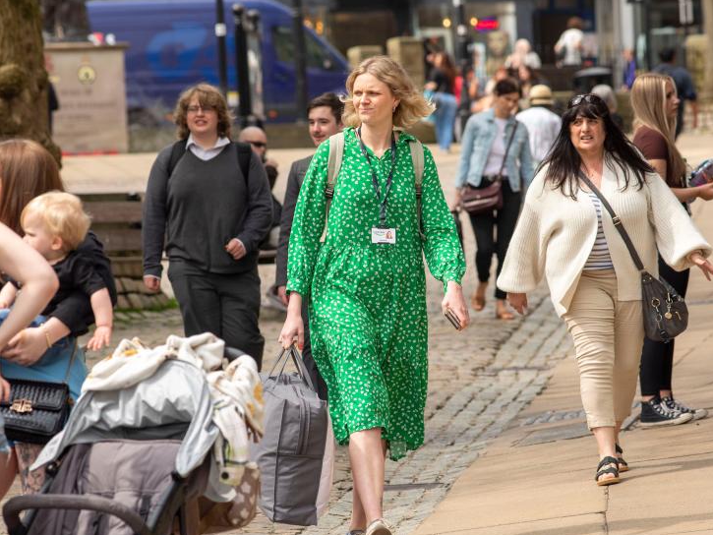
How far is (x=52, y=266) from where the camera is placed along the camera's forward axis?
36.4 feet

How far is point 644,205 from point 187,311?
3.19 metres

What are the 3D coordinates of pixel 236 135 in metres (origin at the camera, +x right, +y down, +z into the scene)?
(-1.67, -1.84, 45.82)

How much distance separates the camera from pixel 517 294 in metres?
14.7

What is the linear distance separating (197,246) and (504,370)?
21.6ft

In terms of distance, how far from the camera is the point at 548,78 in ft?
222

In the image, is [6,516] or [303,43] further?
[303,43]

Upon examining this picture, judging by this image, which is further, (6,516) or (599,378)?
(599,378)

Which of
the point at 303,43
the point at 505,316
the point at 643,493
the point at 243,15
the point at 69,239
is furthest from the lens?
the point at 303,43

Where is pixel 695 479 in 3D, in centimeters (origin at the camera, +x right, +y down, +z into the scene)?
(144, 90, 1396)

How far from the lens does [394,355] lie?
12881 millimetres

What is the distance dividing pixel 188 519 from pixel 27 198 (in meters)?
1.72

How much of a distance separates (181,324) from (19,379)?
1570cm

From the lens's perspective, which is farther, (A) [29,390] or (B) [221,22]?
(B) [221,22]

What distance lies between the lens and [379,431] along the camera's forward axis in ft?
40.9

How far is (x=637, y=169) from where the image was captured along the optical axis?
1470cm

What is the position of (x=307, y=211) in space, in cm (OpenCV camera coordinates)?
(-19, -22, 1285)

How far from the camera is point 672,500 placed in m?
13.3

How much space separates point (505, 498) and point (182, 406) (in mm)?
5093

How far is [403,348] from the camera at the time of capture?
42.3ft

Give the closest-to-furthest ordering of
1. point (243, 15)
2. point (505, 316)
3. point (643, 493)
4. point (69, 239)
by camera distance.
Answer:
point (69, 239) → point (643, 493) → point (505, 316) → point (243, 15)

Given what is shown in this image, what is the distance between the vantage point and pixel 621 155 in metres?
14.8

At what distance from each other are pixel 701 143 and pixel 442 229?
4356 cm
